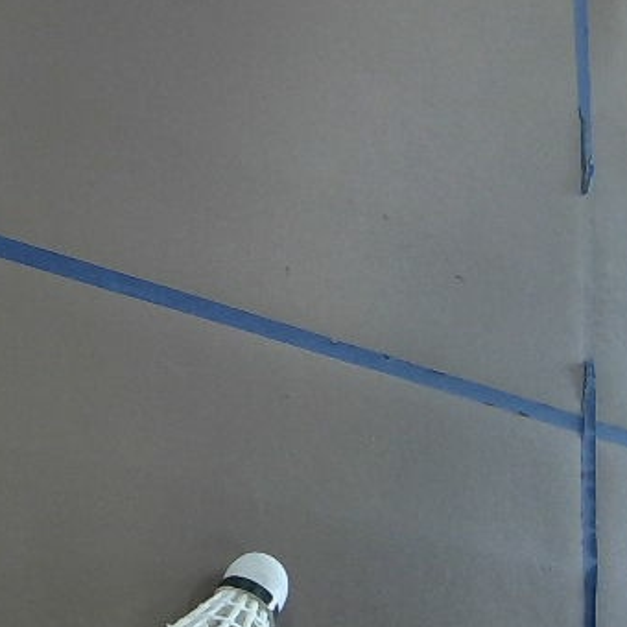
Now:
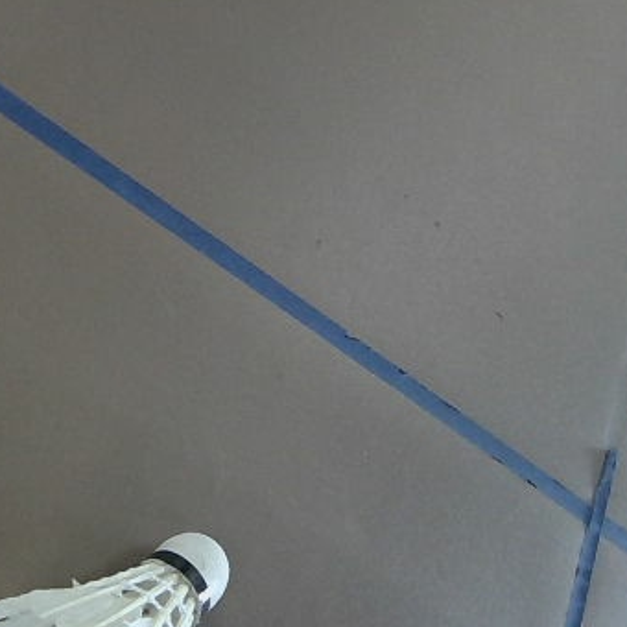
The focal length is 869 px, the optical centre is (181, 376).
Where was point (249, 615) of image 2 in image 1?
[313, 601]
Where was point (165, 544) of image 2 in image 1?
[229, 571]
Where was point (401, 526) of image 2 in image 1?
[419, 487]
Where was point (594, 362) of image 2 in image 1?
[554, 288]
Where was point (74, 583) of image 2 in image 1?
[168, 626]
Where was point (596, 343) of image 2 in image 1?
[552, 271]
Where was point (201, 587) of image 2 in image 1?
[268, 598]
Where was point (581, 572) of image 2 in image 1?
[586, 475]
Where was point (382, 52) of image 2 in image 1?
[296, 78]
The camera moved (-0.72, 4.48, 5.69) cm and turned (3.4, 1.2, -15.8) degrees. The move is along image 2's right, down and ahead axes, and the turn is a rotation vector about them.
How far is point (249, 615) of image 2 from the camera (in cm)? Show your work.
In image 1: (313, 601)
Lens distortion: small
With the camera's turn undone = (313, 601) rotated by (-3.4, -1.2, 15.8) degrees = (223, 681)
Shift in y = 681 - 615 = 66 px
Pixels from centre = 681 - 376 = 305 px
Depth = (focal length · move down - pixels from centre · move ahead) / shift = (869 · 4.48 - 305 · 5.69) / 66 = (3893.12 - 1735.45) / 66 = 2157.67 / 66 = 32.7 cm
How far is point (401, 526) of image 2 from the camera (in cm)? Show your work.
In image 1: (419, 487)
Lens distortion: small
With the camera's turn undone = (419, 487) rotated by (-3.4, -1.2, 15.8) degrees = (356, 597)
Shift in y = 597 - 526 = 71 px
Pixels from centre = 597 - 376 = 221 px
Depth = (focal length · move down - pixels from centre · move ahead) / shift = (869 · 4.48 - 221 · 5.69) / 71 = (3893.12 - 1257.49) / 71 = 2635.63 / 71 = 37.1 cm
